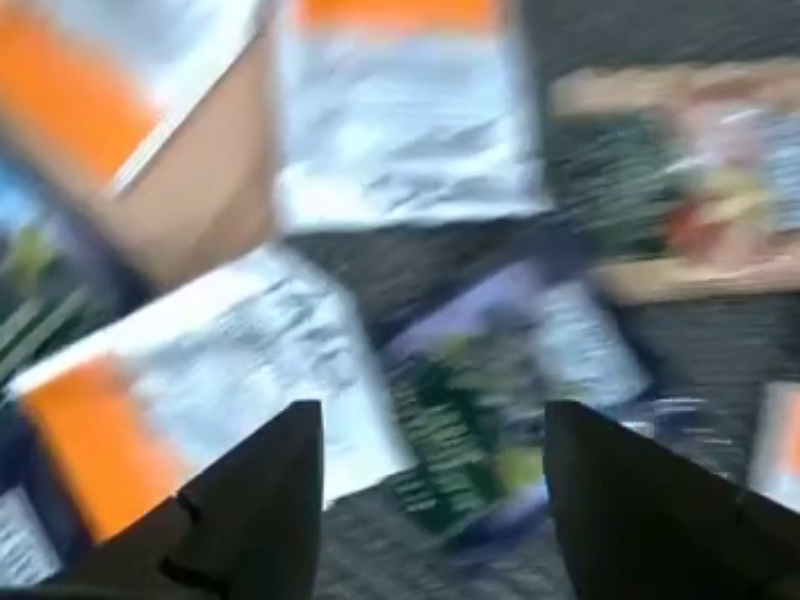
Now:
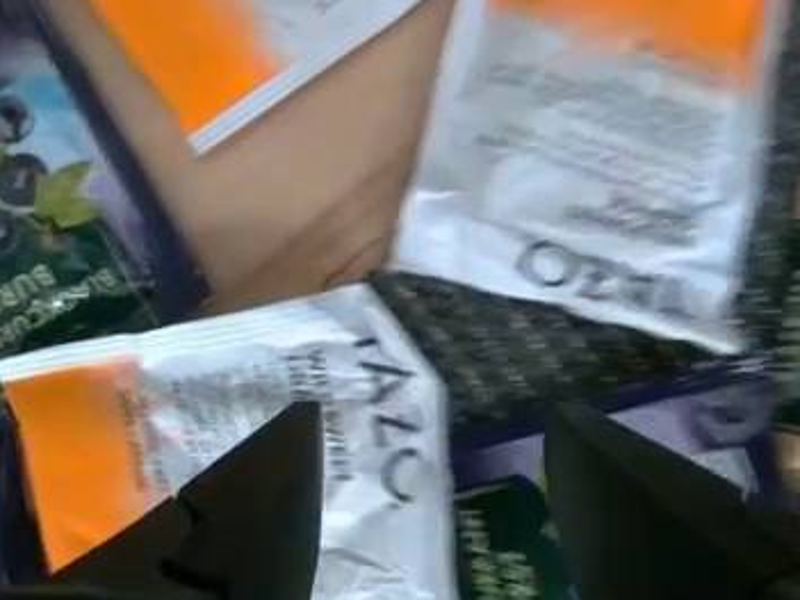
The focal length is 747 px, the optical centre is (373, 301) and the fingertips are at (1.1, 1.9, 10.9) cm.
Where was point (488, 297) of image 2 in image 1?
[359, 234]
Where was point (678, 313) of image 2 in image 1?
[495, 198]
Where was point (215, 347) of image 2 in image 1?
[167, 324]
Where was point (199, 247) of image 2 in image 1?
[139, 256]
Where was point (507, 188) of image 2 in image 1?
[344, 148]
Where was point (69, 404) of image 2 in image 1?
[74, 397]
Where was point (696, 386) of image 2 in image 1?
[526, 251]
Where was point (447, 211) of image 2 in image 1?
[309, 175]
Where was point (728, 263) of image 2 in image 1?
[522, 153]
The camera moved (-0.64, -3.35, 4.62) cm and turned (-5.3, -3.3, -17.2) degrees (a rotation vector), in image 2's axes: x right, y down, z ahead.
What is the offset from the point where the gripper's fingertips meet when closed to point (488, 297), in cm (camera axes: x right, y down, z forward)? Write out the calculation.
Same point in image 1: (359, 234)
Lens distortion: small
Corrected for the turn = (359, 234) rotated by (5.3, 3.3, 17.2) degrees = (433, 170)
Parallax in y = 170 - 297 = -127 px
Pixels from centre = 170 - 301 = -131 px
Depth = (focal length * move down - pixels from centre * move ahead) / parallax = (747 * (-3.35) - (-131) * 4.62) / (-127) = (-2502.45 - (-605.22)) / (-127) = -1897.23 / (-127) = 14.9 cm
Right of the camera = (x - centre x) * depth / focal length = (488 - 373) * 14.9 / 747 = 2.3 cm
Down from the camera = (y - centre y) * depth / focal length = (297 - 301) * 14.9 / 747 = -0.1 cm
Offset = (right, down, depth) - fingertips = (2.3, -0.1, 14.9) - (1.1, 1.9, 10.9) = (1.2, -2.0, 4.0) cm
Would closing now pinch that exact spot? no
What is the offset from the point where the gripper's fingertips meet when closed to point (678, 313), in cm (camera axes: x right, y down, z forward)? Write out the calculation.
Same point in image 1: (495, 198)
Lens distortion: small
Corrected for the turn = (495, 198) rotated by (5.3, 3.3, 17.2) degrees = (577, 174)
Parallax in y = 174 - 313 = -139 px
Pixels from centre = 174 - 301 = -127 px
Depth = (focal length * move down - pixels from centre * move ahead) / parallax = (747 * (-3.35) - (-127) * 4.62) / (-139) = (-2502.45 - (-586.74)) / (-139) = -1915.71 / (-139) = 13.8 cm
Right of the camera = (x - centre x) * depth / focal length = (678 - 373) * 13.8 / 747 = 5.6 cm
Down from the camera = (y - centre y) * depth / focal length = (313 - 301) * 13.8 / 747 = 0.2 cm
Offset = (right, down, depth) - fingertips = (5.6, 0.2, 13.8) - (1.1, 1.9, 10.9) = (4.5, -1.7, 2.9) cm
Would closing now pinch that exact spot? no
